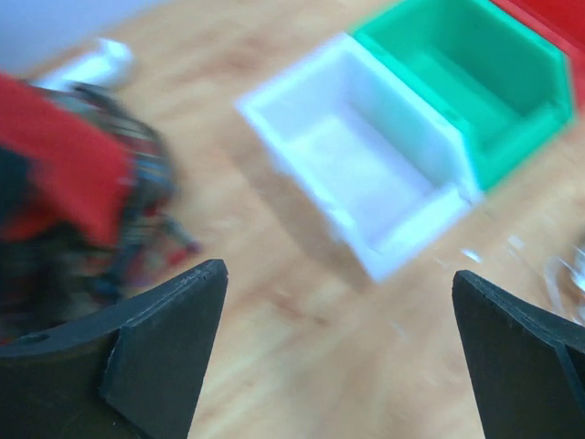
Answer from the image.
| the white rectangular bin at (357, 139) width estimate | 0.121 m |
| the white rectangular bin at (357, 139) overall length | 0.188 m |
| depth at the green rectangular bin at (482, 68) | 0.398 m |
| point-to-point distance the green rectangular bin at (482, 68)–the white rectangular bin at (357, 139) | 0.146 m |
